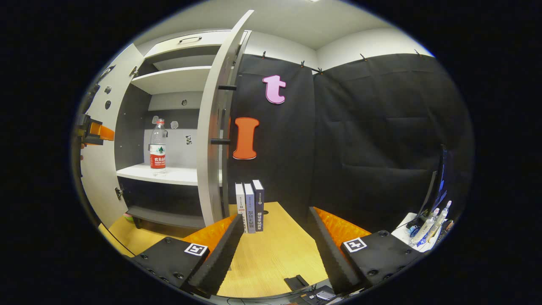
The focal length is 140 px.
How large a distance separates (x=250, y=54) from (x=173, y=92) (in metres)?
0.836

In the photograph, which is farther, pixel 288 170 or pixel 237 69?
pixel 288 170

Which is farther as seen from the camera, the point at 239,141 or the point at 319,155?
the point at 319,155

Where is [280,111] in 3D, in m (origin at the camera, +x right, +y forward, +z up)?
(0.069, 1.001, 0.396)

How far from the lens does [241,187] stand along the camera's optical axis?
2.005 ft

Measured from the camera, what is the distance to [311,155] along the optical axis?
1.096 m

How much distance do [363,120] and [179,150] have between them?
1118mm

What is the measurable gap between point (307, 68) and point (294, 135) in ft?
2.708

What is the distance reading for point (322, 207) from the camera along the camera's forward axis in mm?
998

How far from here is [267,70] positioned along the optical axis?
3.125 feet

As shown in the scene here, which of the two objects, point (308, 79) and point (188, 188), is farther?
point (308, 79)

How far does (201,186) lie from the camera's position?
0.141 metres

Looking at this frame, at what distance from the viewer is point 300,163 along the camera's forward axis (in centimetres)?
106.9

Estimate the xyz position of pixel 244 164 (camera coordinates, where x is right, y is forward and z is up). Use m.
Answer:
(-0.193, 0.933, -0.069)

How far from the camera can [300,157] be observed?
1067 mm

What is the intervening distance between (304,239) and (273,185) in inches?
21.36

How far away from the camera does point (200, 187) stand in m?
0.140
